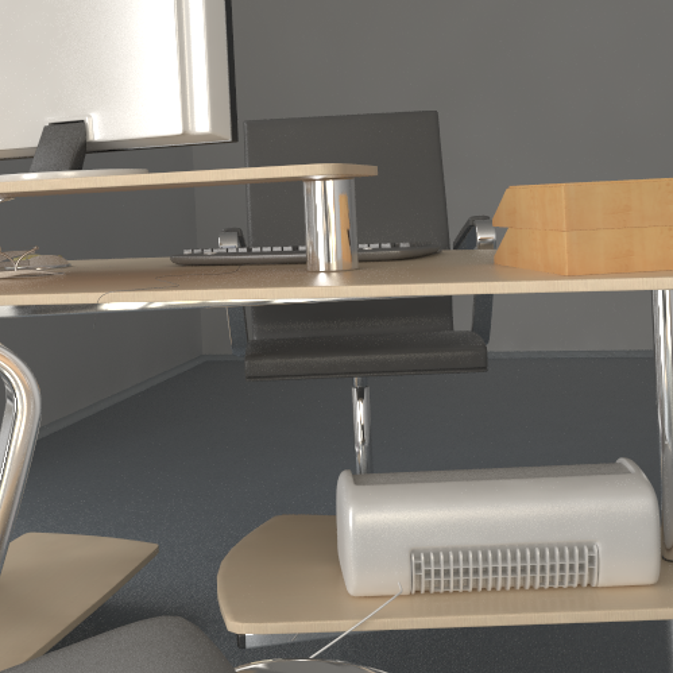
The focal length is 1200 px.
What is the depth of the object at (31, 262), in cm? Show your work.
Edge pixels: (4, 262), (68, 262)
True size: about 12.8 cm
Apparent size = 68 - 4 = 64 px
Distance from the camera = focal length * true size / apparent size = 1200 * 12.8 / 64 = 240.0 cm
